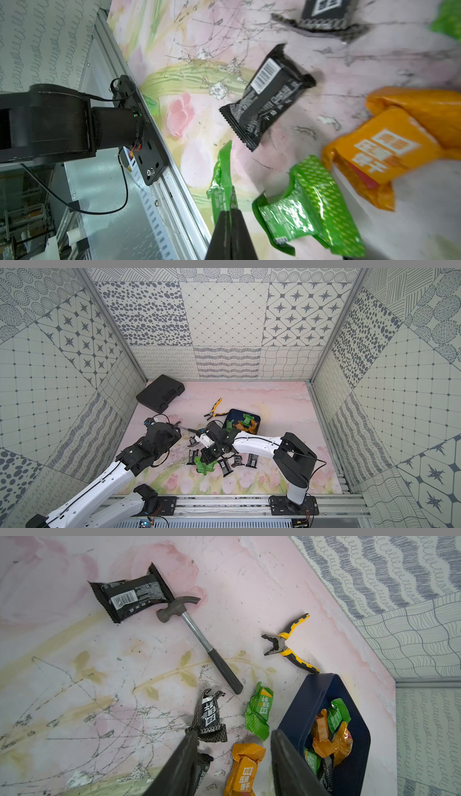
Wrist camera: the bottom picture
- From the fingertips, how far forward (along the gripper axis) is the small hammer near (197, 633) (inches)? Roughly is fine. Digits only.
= 7
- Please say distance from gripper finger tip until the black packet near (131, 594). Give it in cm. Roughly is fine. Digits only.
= 19
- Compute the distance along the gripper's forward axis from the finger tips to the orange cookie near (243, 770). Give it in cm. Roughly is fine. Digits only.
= 8
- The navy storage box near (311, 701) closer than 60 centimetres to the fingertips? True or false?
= true
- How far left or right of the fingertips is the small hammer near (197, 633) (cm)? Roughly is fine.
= left 5
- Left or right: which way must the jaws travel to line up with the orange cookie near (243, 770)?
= right
